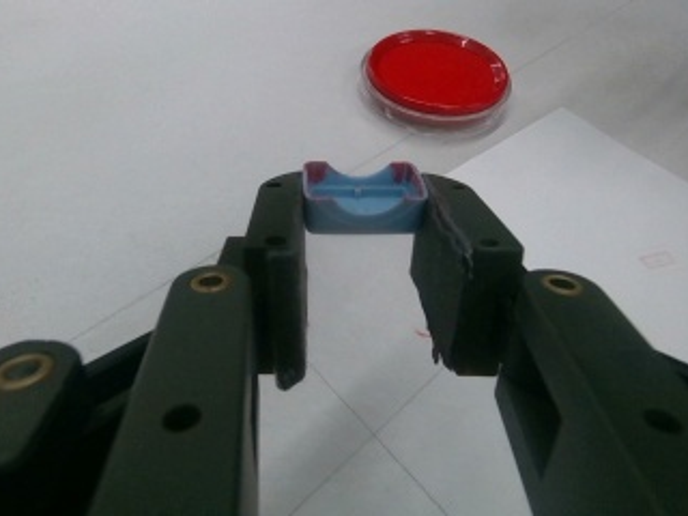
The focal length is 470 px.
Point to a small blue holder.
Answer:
(364, 198)

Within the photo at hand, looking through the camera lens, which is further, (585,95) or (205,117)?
(585,95)

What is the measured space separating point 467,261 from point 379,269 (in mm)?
101

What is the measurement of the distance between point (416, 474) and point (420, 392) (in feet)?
0.08

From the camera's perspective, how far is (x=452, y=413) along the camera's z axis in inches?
5.95

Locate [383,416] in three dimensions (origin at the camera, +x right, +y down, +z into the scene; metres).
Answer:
(0.013, 0.050, 0.149)

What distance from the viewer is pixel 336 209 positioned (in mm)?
104

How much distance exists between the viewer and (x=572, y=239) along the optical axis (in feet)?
0.66

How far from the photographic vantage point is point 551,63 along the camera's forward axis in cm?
28.3

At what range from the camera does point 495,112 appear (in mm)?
243

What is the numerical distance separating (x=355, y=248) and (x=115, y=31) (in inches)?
8.42

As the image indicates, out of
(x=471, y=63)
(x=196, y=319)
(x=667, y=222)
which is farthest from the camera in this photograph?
(x=471, y=63)

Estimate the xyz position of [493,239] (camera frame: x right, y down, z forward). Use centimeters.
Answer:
(2.7, -0.3, 8.4)

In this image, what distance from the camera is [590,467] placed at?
0.179ft

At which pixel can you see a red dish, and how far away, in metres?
(435, 74), 0.247 metres

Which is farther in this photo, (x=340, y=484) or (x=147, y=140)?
(x=147, y=140)

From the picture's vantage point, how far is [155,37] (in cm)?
27.3

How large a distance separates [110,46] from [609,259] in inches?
11.17

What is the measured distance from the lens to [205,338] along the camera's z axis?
0.06 metres
